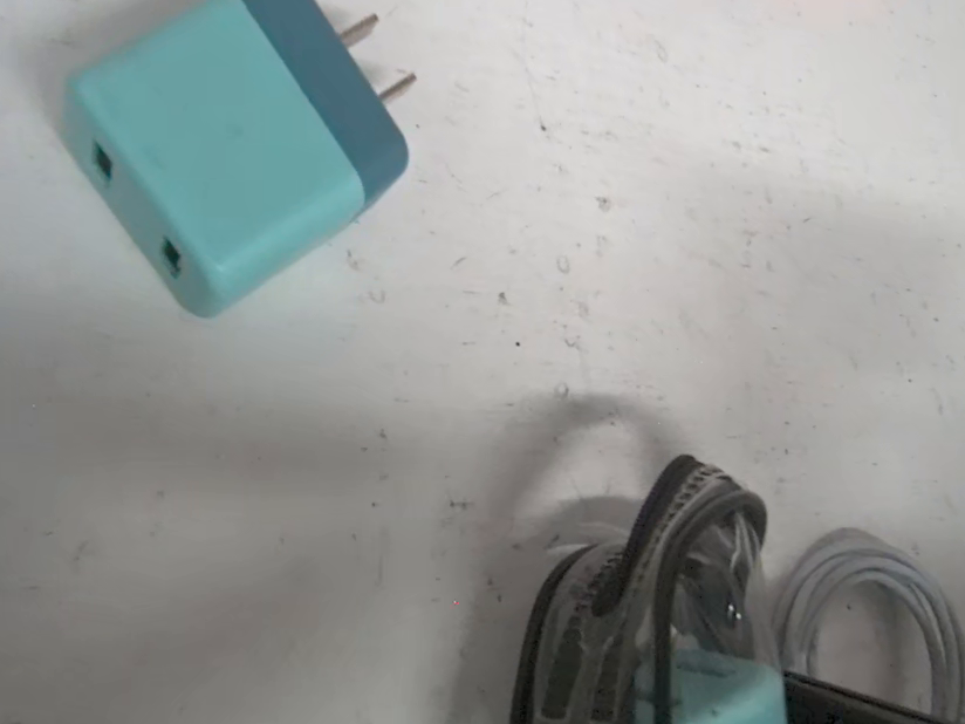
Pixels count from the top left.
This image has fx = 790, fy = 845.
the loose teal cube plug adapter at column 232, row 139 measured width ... 4.9 centimetres
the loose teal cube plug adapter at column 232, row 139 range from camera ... 13.0 centimetres
